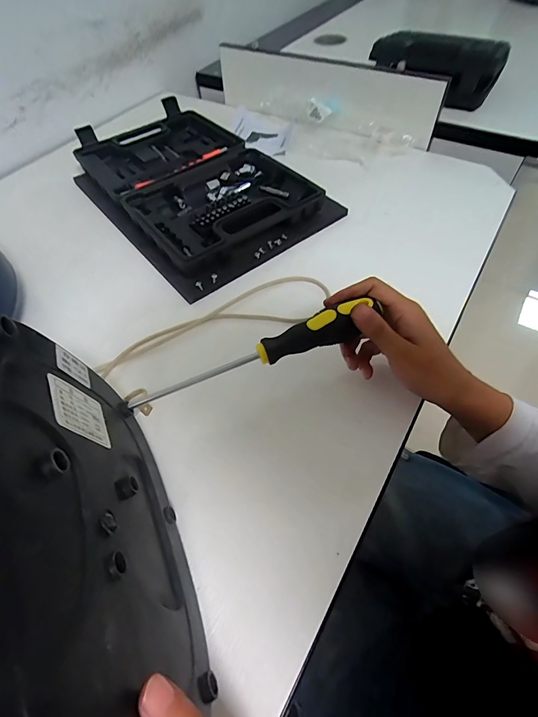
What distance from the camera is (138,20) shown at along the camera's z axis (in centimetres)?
64.8

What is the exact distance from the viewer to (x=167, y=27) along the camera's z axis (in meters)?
0.70

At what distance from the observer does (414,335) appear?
28.3cm

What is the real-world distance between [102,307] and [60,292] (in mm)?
62

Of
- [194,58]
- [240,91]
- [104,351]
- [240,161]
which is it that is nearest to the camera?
[104,351]

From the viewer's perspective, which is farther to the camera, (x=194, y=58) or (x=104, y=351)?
(x=194, y=58)

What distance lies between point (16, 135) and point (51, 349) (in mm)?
567

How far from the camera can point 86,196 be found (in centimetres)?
53.8

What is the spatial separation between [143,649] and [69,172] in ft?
2.11

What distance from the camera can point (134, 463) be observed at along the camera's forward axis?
0.846 feet

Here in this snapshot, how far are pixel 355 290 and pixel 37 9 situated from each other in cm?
62.5

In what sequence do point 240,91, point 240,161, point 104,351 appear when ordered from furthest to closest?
point 240,91 → point 240,161 → point 104,351

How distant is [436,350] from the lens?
0.935 ft

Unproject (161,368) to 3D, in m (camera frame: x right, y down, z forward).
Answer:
(-0.106, 0.010, 0.359)

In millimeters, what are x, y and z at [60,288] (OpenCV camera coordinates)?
(-246, -82, 427)

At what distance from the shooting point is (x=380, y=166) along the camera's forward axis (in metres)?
0.56

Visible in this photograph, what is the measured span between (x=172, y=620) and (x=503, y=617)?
0.24 metres

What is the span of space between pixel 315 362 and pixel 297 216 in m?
0.20

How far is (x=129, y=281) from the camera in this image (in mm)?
434

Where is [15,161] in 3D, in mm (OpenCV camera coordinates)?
(-411, -320, 583)

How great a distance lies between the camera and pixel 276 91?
61.6 cm

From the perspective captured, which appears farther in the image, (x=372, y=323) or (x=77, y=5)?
(x=77, y=5)

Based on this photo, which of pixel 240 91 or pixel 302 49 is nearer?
pixel 240 91
